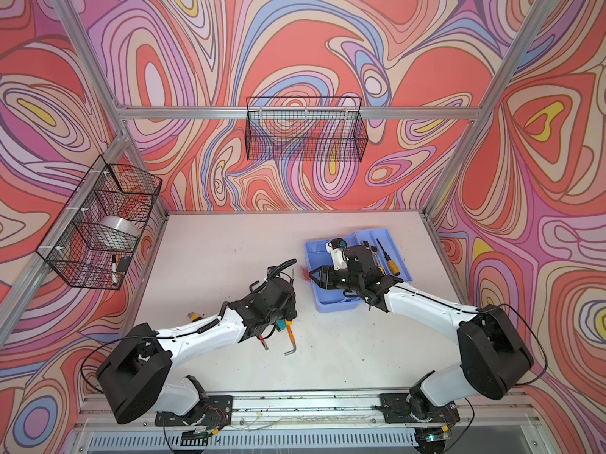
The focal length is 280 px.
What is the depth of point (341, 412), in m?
0.76
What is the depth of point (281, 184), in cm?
117.7
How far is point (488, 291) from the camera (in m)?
0.91
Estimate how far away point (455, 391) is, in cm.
55.9
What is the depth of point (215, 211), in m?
1.26
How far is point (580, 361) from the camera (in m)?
0.63
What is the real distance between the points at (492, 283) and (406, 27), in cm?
81.6
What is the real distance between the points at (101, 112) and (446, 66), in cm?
107.1
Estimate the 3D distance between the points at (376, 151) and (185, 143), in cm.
71.4
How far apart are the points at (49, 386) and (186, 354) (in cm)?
44.9
